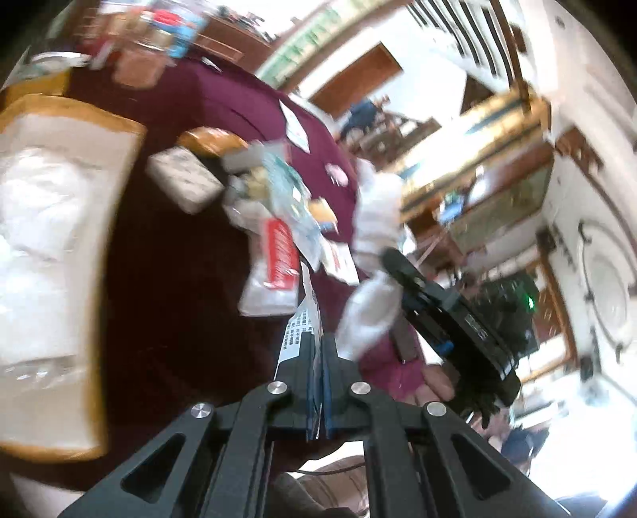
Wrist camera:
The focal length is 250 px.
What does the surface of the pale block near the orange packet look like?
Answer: It is whitish with a speckled grey pattern.
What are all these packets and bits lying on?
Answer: A table with a dark maroon cloth
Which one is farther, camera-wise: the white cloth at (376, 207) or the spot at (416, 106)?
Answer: The spot at (416, 106).
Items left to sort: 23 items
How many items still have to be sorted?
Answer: 23 items
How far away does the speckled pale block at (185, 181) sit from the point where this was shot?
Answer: Approx. 21.3 centimetres.
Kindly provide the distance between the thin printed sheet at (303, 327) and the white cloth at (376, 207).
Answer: Approx. 13.3 centimetres.
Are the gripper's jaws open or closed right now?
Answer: Closed, or nearly so
